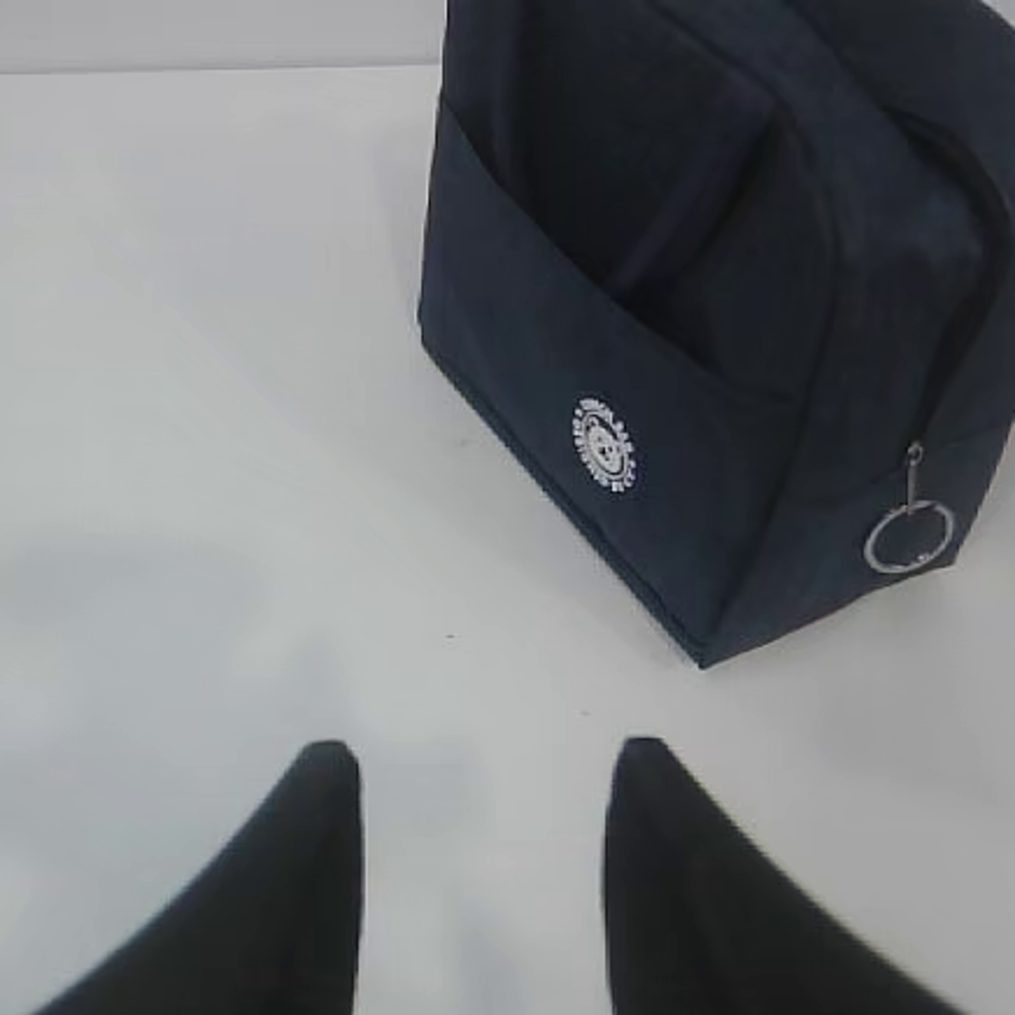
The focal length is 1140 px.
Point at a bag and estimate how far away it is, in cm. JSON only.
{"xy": [757, 250], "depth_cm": 30.1}
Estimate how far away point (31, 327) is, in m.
0.52
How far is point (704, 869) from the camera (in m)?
0.09
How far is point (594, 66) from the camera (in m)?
0.33
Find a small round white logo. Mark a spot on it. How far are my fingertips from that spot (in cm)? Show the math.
Where the fingertips would meet: pixel (483, 823), depth ≈ 12.0 cm
Small round white logo: pixel (604, 443), depth ≈ 38.8 cm
Forward = object depth - fingertip depth = 38.8 - 12.0 = 26.8 cm
Right of the fingertips ≈ 4.6 cm
Down from the fingertips ≈ -5.8 cm
Total distance = sqrt(forward^2 + right^2 + down^2) = sqrt(26.8^2 + 4.6^2 + (-5.8)^2) = 27.8 cm
